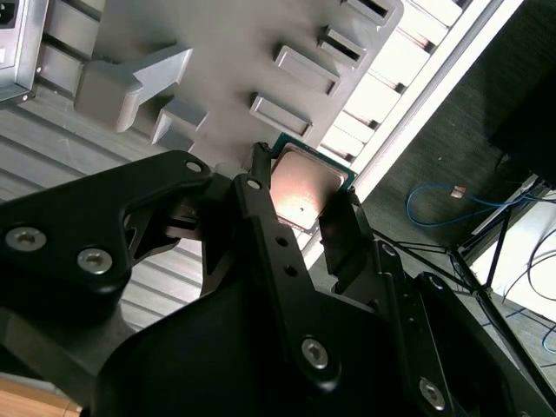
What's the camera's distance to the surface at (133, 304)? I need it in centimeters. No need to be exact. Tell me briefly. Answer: The surface at (133, 304) appears at a camera distance of 46 cm.
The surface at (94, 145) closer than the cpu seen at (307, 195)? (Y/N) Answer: N
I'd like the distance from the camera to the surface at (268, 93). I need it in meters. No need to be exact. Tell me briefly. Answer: Along the camera's viewing axis, the surface at (268, 93) is 0.31 m out.
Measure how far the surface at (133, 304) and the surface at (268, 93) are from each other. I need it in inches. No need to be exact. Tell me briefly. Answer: The real-world distance between the surface at (133, 304) and the surface at (268, 93) is approximately 13 in.
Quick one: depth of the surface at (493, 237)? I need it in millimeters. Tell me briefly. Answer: The surface at (493, 237) sits 1228 mm from the camera.
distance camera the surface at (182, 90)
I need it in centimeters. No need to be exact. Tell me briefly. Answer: Along the camera's viewing axis, the surface at (182, 90) is 31 cm out.
